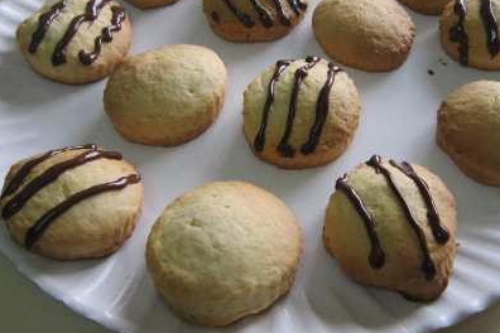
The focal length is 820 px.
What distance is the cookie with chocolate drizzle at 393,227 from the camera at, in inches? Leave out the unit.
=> 12.6
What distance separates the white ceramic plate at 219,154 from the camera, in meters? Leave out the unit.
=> 0.373
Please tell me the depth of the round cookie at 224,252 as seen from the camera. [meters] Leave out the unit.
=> 0.311
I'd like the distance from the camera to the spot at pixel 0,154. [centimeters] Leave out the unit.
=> 36.4
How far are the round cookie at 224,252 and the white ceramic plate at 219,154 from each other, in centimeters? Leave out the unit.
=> 7.1
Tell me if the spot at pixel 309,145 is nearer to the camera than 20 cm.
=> No.
